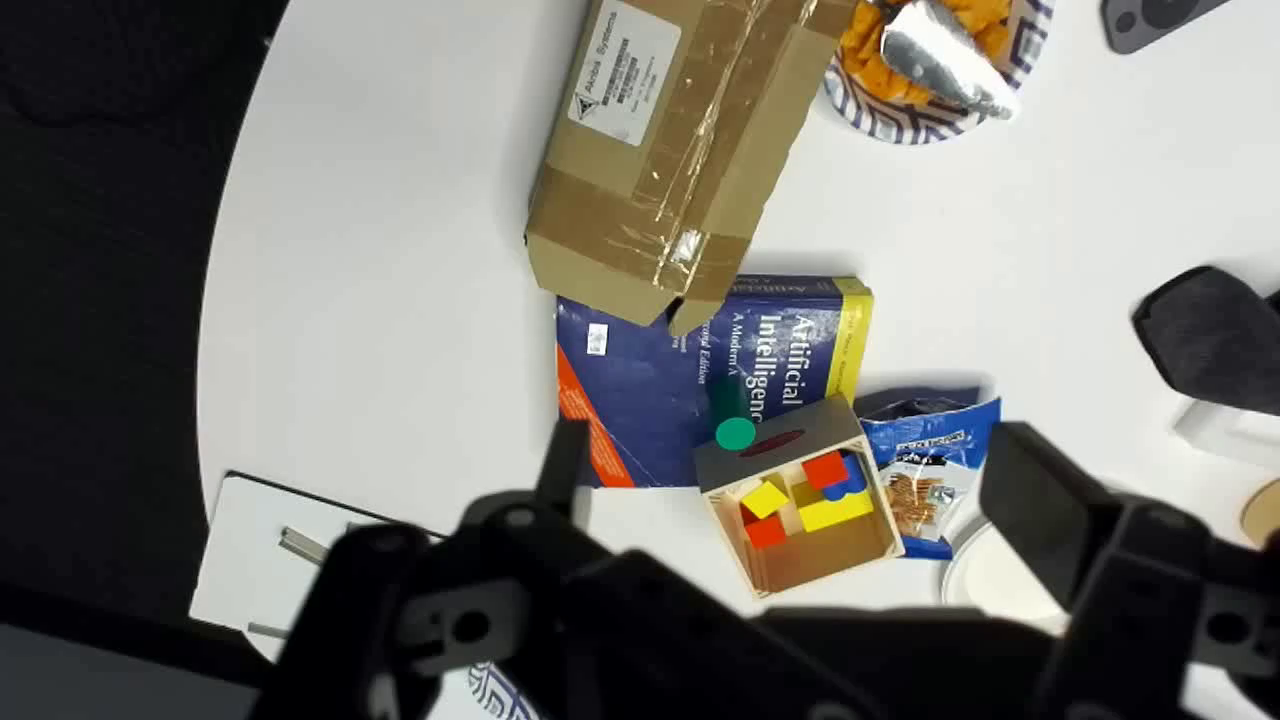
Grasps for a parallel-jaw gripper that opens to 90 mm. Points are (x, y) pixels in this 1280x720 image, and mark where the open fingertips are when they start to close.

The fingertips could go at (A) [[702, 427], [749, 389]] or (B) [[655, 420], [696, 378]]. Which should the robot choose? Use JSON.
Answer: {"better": "A", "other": "misses"}

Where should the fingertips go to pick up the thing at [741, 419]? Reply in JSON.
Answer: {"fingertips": [[695, 414], [764, 408]]}

